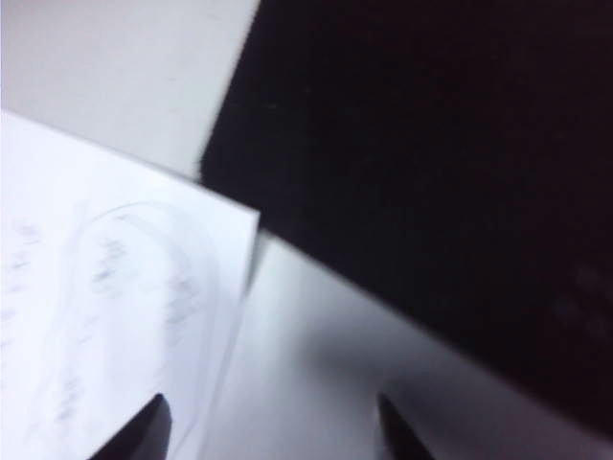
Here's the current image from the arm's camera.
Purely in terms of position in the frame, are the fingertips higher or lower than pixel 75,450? In the frame, the fingertips appear higher than pixel 75,450.
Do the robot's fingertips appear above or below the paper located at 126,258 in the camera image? In the camera image, the robot's fingertips are below the paper located at 126,258.
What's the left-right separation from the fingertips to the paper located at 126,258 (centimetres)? Roughly 5.6 centimetres to the left for the paper located at 126,258.
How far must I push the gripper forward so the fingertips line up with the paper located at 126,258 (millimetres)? 60 millimetres along the approach axis.
